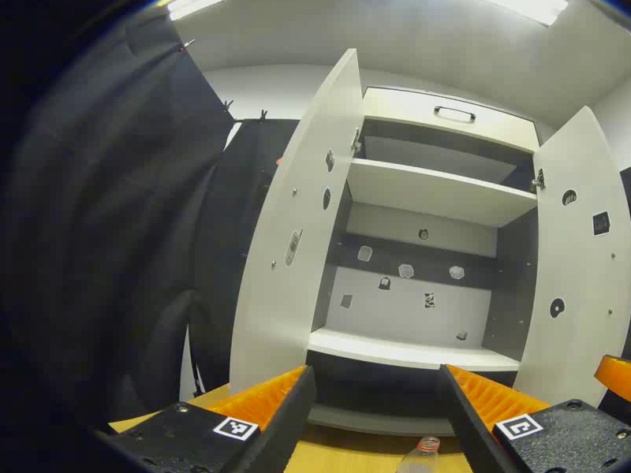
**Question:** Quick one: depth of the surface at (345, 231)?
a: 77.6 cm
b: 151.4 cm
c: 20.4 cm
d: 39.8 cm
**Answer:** a

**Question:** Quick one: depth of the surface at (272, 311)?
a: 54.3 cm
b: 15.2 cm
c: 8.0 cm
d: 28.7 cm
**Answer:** d

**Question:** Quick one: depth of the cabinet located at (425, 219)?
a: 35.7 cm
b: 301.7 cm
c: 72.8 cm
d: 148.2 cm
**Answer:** c

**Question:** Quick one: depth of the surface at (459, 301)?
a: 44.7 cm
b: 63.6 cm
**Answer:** b

